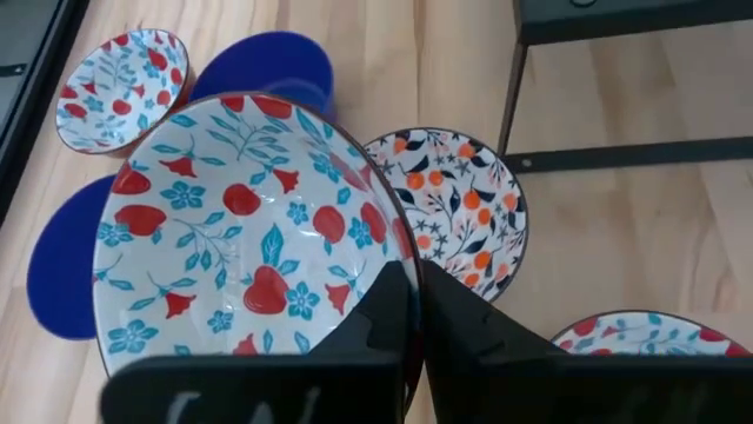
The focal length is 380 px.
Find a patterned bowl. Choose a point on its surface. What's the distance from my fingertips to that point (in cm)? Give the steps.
Where the fingertips would meet: at (415, 282), depth ≈ 11.0 cm
Patterned bowl: at (124, 88), depth ≈ 34.6 cm
Forward = object depth - fingertip depth = 34.6 - 11.0 = 23.6 cm
Right of the fingertips ≈ -24.5 cm
Down from the fingertips ≈ -13.6 cm
Distance = sqrt(forward^2 + right^2 + down^2) = sqrt(23.6^2 + (-24.5)^2 + (-13.6)^2) = 36.6 cm
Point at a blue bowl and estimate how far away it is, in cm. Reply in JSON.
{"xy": [275, 63], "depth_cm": 32.1}
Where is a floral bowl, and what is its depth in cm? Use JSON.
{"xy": [252, 234], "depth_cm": 15.4}
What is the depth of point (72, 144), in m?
0.292
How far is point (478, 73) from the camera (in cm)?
30.6
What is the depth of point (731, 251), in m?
0.227
